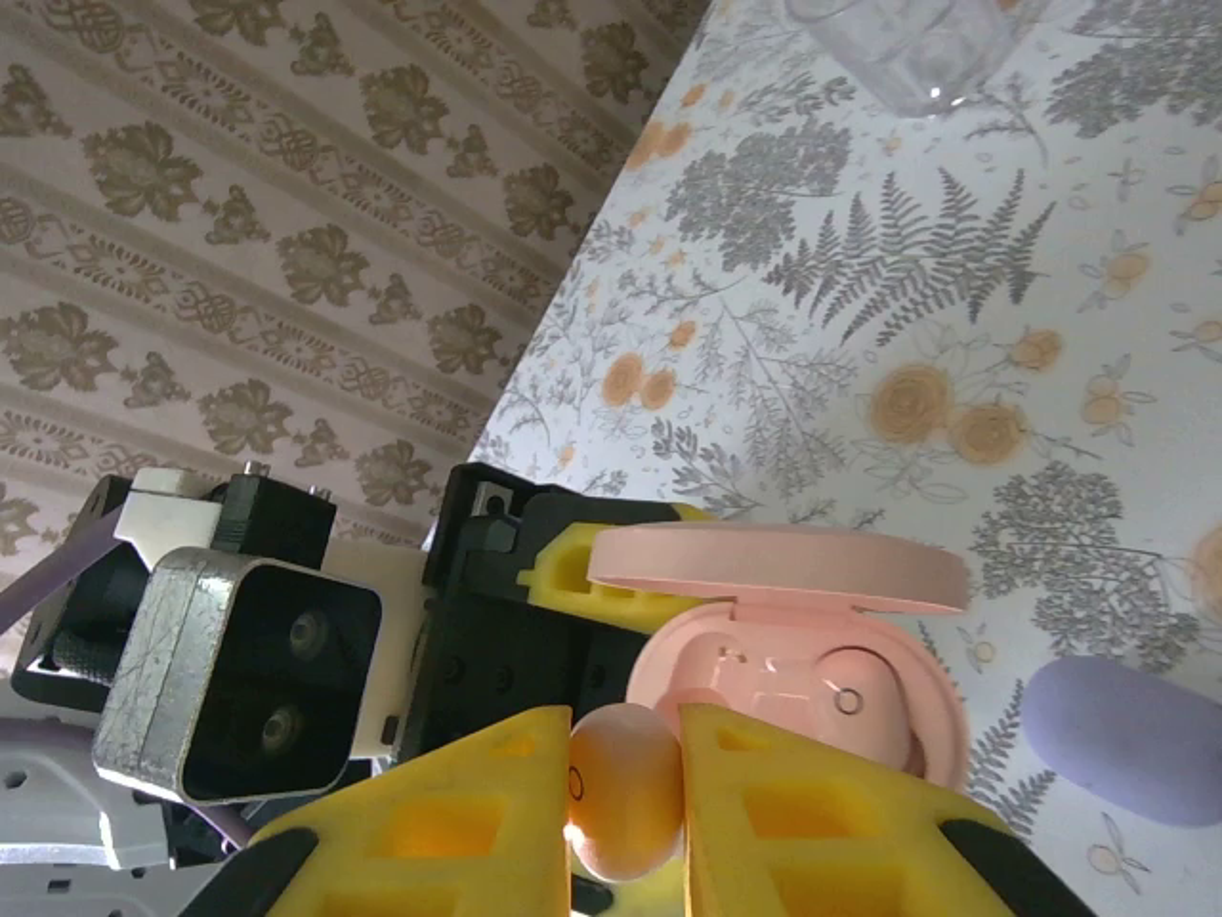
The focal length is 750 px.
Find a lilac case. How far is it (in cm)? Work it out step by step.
Location: (1117, 736)
Edge pixels: (1105, 800), (1153, 677)
Size in the image = sqrt((1153 - 1105)^2 + (800 - 677)^2) = 132 px
Actual size: about 3.9 cm
Distance = focal length * actual size / size in the image = 750 * 3.9 / 132 = 22.2 cm
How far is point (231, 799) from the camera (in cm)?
12.6
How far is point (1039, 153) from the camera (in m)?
0.34
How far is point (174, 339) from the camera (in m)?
0.57
